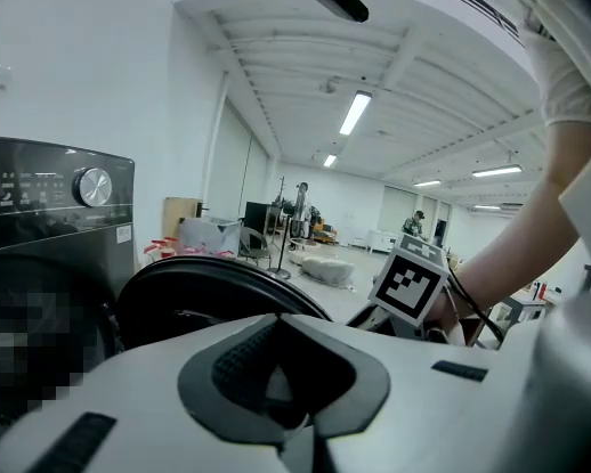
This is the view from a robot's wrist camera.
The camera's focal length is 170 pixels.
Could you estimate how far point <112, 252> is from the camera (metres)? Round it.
That's 0.23 metres.
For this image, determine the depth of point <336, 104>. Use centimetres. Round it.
Close to 237 centimetres.
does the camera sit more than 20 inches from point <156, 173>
Yes.
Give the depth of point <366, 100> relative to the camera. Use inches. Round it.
68 inches or so.
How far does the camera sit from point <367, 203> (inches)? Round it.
It's about 205 inches away.
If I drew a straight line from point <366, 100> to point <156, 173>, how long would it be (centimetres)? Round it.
~242 centimetres
